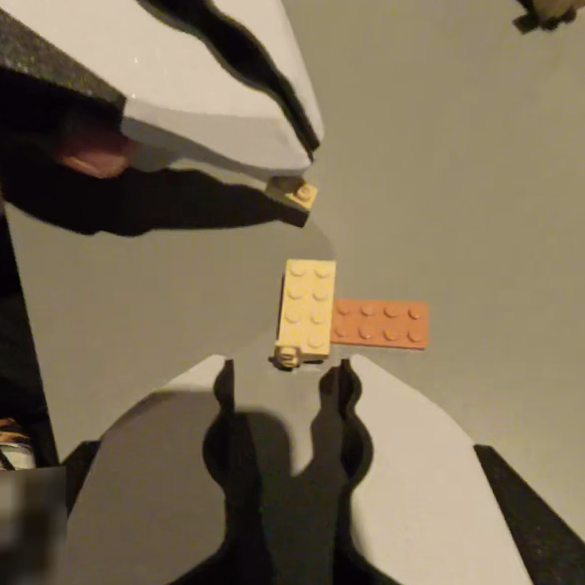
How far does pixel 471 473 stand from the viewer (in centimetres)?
8.2

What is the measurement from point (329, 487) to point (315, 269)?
70 mm

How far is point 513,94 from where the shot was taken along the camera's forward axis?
201 millimetres

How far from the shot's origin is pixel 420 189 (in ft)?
0.60

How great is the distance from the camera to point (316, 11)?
0.23 metres

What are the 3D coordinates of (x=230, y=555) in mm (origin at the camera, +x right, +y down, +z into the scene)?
(-10, 41, 65)

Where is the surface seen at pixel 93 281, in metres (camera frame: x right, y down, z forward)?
(-0.073, -0.002, 0.174)

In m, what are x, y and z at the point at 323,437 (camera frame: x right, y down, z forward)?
(0.010, 0.048, 0.144)

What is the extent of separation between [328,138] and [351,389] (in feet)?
0.38

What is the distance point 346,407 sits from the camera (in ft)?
0.38

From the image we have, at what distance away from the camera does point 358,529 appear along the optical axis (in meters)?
0.07

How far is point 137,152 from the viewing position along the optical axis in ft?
0.54

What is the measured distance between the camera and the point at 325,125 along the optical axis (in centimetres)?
20.0

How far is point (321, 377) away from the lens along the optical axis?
0.15 metres
